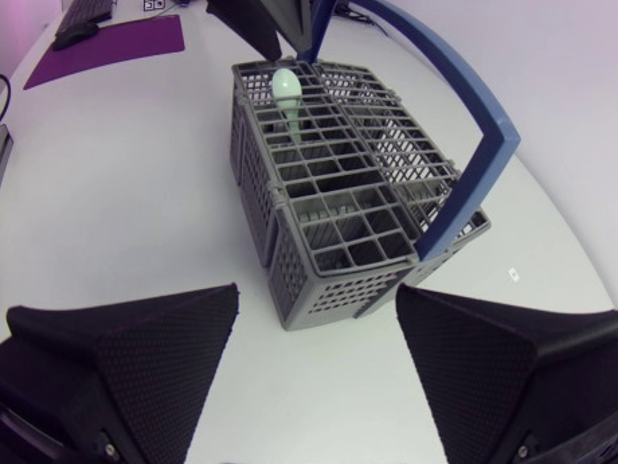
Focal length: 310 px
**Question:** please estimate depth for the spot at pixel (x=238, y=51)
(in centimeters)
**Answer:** The spot at pixel (x=238, y=51) sits about 49.5 cm away.

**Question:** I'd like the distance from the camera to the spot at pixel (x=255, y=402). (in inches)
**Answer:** The spot at pixel (x=255, y=402) sits about 8.3 in away.

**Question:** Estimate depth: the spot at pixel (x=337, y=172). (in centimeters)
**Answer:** The camera is 19.4 cm from the spot at pixel (x=337, y=172).

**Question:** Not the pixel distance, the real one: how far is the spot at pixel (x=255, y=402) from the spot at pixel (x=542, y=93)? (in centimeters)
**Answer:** Roughly 68.3 cm.

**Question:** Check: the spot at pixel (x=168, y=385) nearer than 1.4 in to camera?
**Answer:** no

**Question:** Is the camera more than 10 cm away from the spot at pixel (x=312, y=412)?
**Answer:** yes

